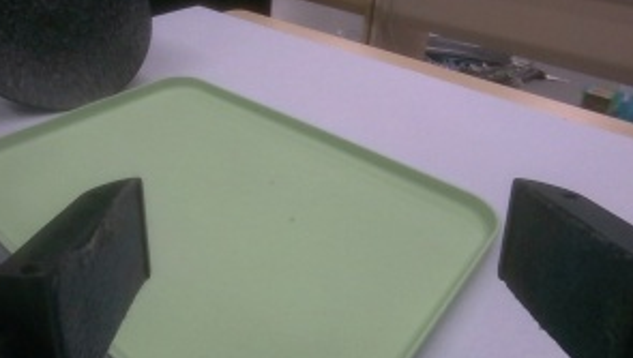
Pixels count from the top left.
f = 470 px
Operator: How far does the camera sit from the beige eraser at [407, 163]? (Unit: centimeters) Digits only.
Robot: can't see any beige eraser
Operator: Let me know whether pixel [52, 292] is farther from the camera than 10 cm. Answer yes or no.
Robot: no
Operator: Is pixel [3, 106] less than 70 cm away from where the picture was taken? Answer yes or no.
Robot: yes
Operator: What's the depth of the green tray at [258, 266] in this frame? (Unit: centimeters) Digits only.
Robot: 31
